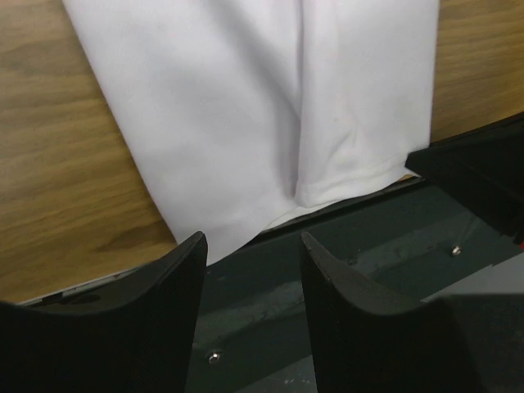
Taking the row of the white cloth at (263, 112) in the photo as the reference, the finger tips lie below it.
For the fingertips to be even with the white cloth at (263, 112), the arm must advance 2.8 inches.
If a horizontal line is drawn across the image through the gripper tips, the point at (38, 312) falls below it.
